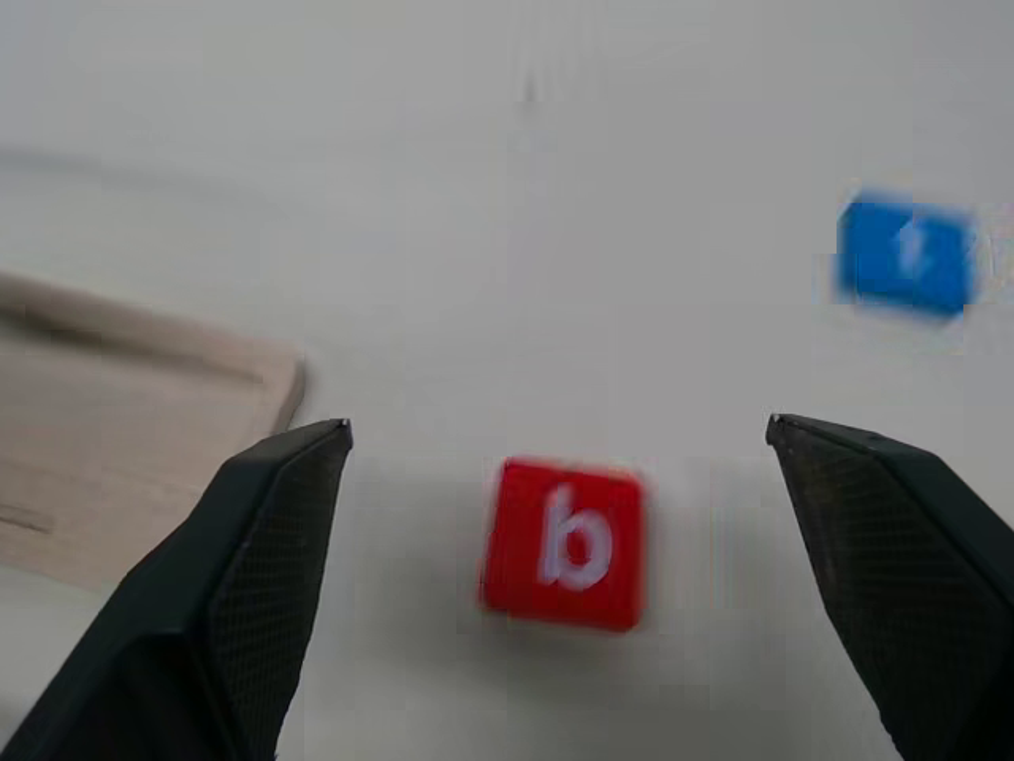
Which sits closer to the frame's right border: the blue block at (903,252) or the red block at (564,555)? the blue block
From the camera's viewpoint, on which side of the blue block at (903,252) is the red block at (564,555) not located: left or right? right
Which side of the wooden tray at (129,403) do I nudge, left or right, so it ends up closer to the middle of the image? left
